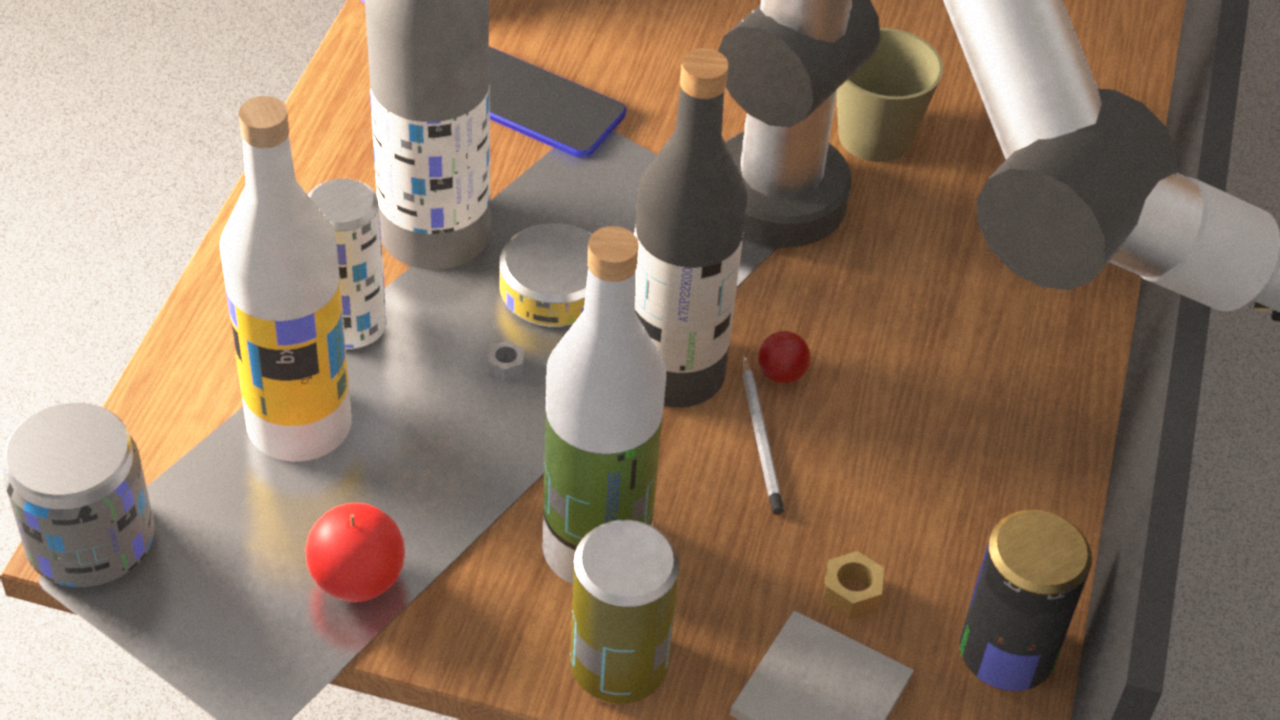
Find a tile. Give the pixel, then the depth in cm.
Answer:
(821, 678), 136.1 cm

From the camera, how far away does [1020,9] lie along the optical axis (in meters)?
1.23

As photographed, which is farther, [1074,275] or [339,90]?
[339,90]

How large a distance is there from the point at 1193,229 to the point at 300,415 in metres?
0.62

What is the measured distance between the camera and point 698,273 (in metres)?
1.41

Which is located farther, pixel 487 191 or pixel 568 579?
pixel 487 191

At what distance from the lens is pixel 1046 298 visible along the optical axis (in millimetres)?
1618

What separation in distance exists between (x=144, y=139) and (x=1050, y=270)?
5.367ft

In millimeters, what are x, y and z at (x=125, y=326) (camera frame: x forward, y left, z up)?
(2385, 601, 39)

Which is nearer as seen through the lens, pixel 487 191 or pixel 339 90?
pixel 487 191

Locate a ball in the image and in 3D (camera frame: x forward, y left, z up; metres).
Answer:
[784, 357], at (1.516, -0.107, 0.002)

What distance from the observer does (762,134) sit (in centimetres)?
158.4

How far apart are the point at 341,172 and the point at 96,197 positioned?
95.3 cm

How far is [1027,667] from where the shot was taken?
1.35 m

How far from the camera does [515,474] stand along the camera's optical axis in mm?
1471

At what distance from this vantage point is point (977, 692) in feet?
4.50

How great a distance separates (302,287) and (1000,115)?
1.518 feet

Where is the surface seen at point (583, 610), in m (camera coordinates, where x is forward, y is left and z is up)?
(1.288, 0.036, -0.158)

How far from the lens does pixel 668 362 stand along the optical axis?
148.3cm
